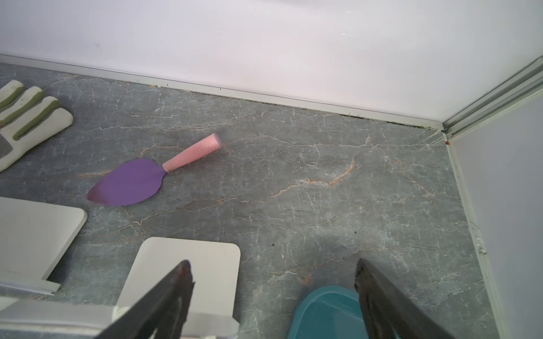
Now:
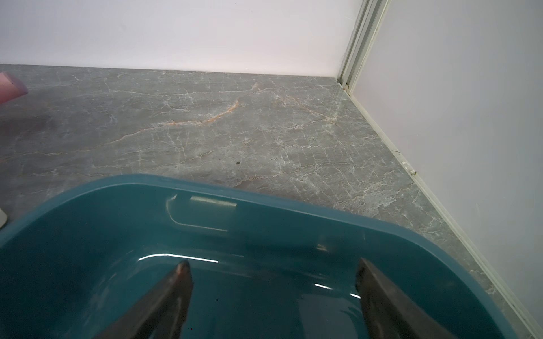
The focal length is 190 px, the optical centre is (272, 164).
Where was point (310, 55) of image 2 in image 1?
[428, 111]
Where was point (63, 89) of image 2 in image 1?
[231, 130]
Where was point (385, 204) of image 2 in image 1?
[454, 293]
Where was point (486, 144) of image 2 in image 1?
out of view
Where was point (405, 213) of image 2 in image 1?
[466, 304]
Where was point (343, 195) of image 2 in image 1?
[425, 278]
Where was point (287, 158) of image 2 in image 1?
[389, 235]
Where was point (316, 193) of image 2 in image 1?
[407, 272]
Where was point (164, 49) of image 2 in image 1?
[299, 93]
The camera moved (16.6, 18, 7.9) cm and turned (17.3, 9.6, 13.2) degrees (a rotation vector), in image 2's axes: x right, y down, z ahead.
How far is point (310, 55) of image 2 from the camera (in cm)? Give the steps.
Match in image 1: (428, 111)
Lens distortion: small, but non-square pixels can throw off triangulation
Estimated depth ≈ 41.0 cm
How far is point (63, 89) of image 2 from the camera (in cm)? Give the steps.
Match in image 1: (231, 130)
Lens distortion: small
Without the rotation = (231, 130) rotated by (-17.3, -9.6, -13.2) degrees = (196, 202)
Disparity in x = 196 − 63 = 133 px
Pixels from centre = 196 − 272 = -76 px
Depth = (focal length × move right − pixels from centre × move ahead) / disparity = (190 × 16.6 − (-76) × 7.9) / 133 = (3154 − (-600.4)) / 133 = 3754.4 / 133 = 28.2 cm
